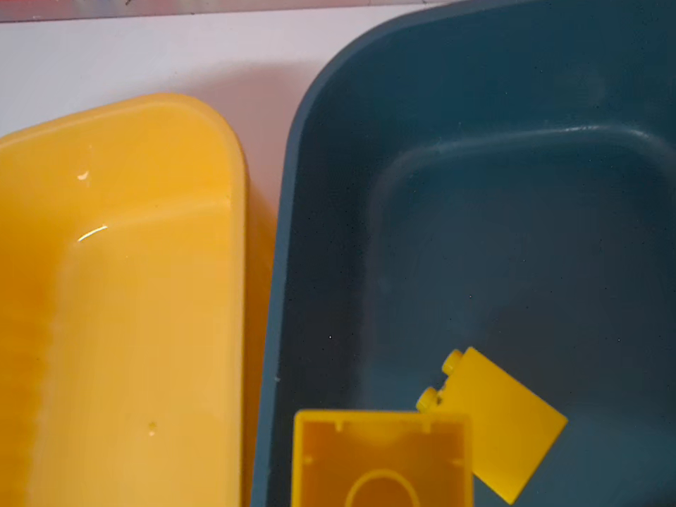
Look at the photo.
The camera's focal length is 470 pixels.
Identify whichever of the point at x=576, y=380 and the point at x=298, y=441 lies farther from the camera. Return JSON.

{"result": "point at x=576, y=380"}

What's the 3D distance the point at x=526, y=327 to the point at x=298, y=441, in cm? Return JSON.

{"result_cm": 13.6}

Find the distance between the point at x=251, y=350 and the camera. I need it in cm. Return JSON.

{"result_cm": 15.8}

